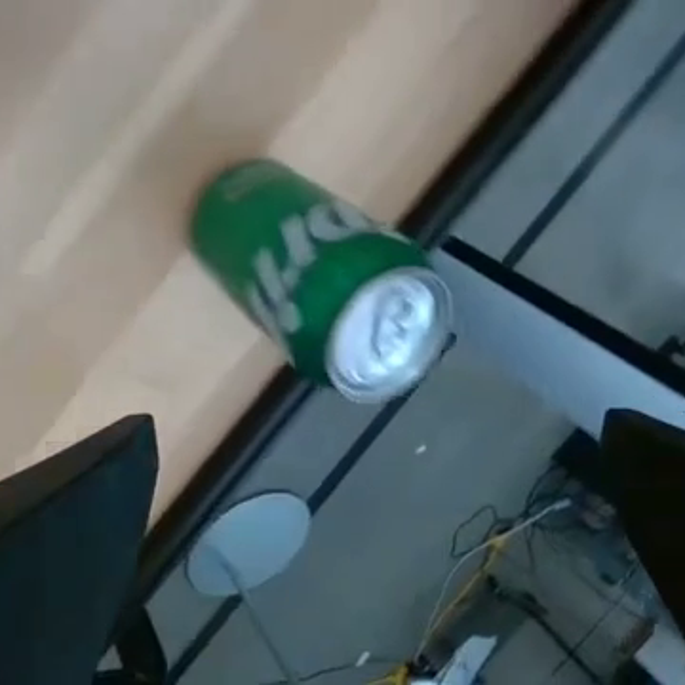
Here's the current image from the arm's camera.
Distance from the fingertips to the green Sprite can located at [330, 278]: 4.3 inches.
